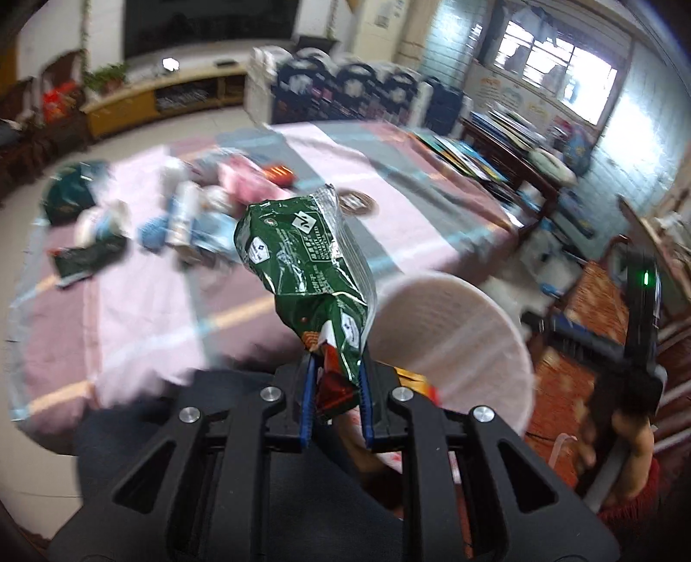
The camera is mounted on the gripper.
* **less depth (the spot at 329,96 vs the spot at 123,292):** the spot at 123,292
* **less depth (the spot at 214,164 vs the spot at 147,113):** the spot at 214,164
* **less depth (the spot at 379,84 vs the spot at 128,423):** the spot at 128,423
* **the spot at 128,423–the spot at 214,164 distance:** 40 cm
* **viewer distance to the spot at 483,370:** 36 cm
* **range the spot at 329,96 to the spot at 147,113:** 150 cm
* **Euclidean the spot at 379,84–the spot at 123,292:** 191 cm
